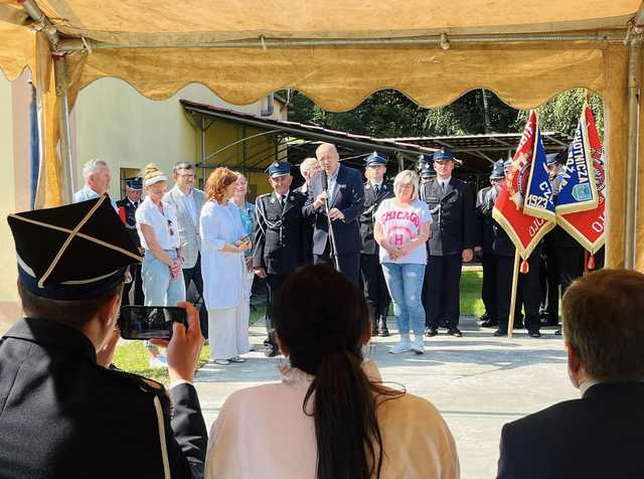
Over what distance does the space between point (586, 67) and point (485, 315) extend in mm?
6408

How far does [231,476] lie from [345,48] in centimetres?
327

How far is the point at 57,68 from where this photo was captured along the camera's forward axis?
4629mm

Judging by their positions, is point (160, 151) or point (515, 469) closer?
point (515, 469)

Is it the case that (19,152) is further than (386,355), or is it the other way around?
(19,152)

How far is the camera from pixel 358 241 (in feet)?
27.6

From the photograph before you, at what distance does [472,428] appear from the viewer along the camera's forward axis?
5.71m

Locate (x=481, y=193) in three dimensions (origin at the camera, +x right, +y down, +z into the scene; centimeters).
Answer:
(219, -63, 1020)

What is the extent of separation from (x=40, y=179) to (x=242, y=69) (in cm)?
143

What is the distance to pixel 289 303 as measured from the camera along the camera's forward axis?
6.15 ft

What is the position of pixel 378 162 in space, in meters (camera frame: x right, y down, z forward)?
(0.73, -0.99, 9.59)

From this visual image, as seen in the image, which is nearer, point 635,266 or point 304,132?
point 635,266

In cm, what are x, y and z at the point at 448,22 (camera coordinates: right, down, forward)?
(73, -126, 431)

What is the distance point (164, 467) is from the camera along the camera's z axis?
1.64 meters

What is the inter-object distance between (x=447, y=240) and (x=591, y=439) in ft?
25.6

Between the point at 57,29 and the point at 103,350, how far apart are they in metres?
3.12

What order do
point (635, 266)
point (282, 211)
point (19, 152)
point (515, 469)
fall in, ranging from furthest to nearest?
point (19, 152) > point (282, 211) > point (635, 266) > point (515, 469)

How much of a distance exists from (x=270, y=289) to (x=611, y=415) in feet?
22.2

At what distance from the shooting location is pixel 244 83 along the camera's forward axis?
4.75 m

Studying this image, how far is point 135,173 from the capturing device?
16.3 meters

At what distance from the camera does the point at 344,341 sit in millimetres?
1847

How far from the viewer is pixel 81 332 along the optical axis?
1675 mm

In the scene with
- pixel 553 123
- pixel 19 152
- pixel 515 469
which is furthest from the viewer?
pixel 553 123
